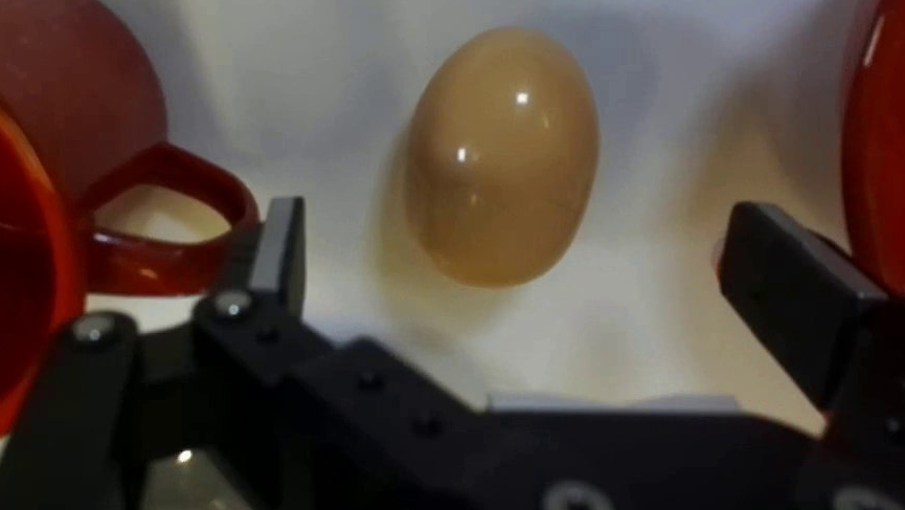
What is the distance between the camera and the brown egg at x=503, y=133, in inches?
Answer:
about 6.6 inches
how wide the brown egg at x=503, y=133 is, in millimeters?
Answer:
about 44 millimeters
